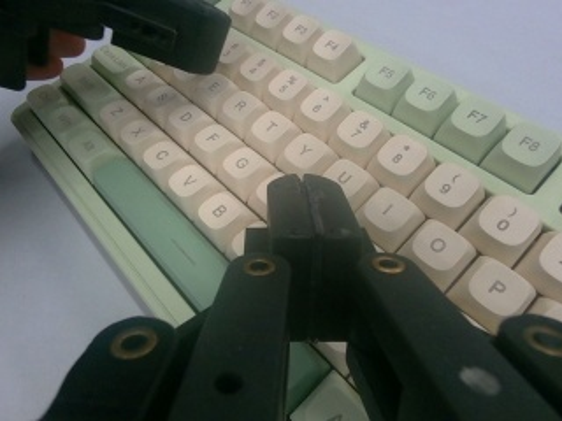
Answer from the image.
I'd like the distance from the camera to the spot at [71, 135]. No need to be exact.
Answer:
0.17 m
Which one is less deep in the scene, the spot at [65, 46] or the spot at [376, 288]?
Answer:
the spot at [376, 288]
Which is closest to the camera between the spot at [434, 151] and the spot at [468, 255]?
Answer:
the spot at [468, 255]
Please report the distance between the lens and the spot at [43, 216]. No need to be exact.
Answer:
0.18 m
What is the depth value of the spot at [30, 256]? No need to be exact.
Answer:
0.17 m
